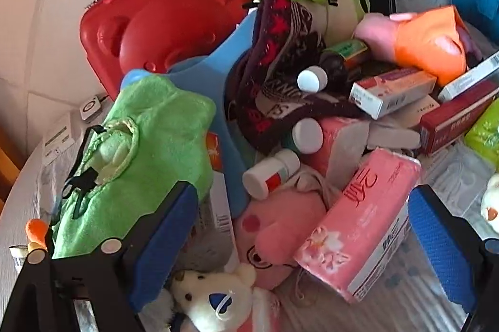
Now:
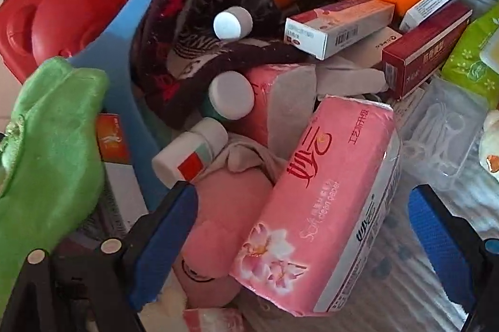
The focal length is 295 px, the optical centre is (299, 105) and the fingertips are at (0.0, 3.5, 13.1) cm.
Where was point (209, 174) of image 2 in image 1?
[281, 190]
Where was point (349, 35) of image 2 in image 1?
[398, 101]
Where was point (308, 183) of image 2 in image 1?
[357, 204]
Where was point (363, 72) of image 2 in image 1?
[403, 132]
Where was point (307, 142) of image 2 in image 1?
[360, 177]
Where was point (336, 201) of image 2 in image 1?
[374, 218]
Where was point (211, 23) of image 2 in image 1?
[294, 75]
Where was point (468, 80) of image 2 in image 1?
[484, 147]
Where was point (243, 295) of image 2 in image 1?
[285, 284]
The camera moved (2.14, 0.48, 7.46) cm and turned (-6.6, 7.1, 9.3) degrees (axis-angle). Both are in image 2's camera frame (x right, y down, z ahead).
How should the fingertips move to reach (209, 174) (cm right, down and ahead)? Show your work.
In image 1: (281, 190)
Lens distortion: too large to triangulate
Depth ≈ 18.0 cm
Right of the camera ≈ -5.8 cm
Down from the camera ≈ 4.4 cm
Offset = (right, down, depth) − fingertips = (-5.8, 4.4, 18.0) − (0.0, 3.5, 13.1) = (-5.8, 0.9, 4.9) cm
Would closing now pinch that exact spot? no
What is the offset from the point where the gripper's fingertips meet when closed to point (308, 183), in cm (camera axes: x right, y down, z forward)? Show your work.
In image 1: (357, 204)
Lens distortion: too large to triangulate
Depth ≈ 14.2 cm
Right of the camera = (x − centre x) × depth ÷ focal length = (308 − 299) × 14.2 ÷ 295 = 0.4 cm
Down from the camera = (y − centre y) × depth ÷ focal length = (183 − 105) × 14.2 ÷ 295 = 3.8 cm
Offset = (right, down, depth) − fingertips = (0.4, 3.8, 14.2) − (0.0, 3.5, 13.1) = (0.4, 0.3, 1.1) cm
Would closing now pinch that exact spot? maybe
